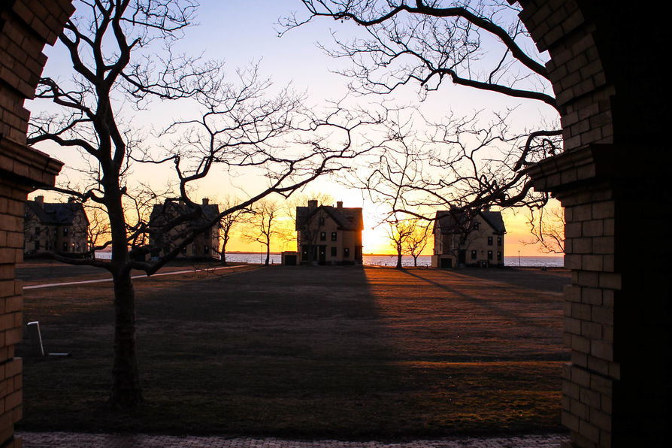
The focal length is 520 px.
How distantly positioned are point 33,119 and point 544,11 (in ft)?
28.3

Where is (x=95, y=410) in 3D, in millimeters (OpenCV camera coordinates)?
(-4363, 3381, 9214)

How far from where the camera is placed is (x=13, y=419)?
355 centimetres

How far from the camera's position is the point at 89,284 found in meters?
35.7

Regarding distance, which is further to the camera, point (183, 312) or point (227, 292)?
point (227, 292)

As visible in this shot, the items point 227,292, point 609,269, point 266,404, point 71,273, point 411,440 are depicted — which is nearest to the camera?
point 609,269

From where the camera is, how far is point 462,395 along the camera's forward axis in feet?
35.3

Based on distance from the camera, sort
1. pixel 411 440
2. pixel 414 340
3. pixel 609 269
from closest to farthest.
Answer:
pixel 609 269, pixel 411 440, pixel 414 340

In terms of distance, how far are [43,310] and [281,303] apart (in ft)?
36.9

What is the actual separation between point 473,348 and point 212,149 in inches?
426

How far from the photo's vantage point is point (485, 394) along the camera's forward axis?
428 inches

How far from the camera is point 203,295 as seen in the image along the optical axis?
31.4 metres

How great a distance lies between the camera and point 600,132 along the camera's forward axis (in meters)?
3.41

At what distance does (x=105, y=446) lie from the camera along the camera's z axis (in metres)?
7.61

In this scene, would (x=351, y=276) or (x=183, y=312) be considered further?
(x=351, y=276)

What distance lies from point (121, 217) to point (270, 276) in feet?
140

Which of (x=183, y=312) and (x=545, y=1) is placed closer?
(x=545, y=1)

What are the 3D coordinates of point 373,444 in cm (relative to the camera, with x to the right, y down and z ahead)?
(57, 340, 789)

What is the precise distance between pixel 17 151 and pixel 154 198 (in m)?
6.84

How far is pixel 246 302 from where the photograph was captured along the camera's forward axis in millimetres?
27712

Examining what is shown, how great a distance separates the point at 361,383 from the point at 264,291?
77.6 feet

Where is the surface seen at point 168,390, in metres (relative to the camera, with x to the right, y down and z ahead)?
(-3.50, 3.47, 10.61)

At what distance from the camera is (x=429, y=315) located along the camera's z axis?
947 inches
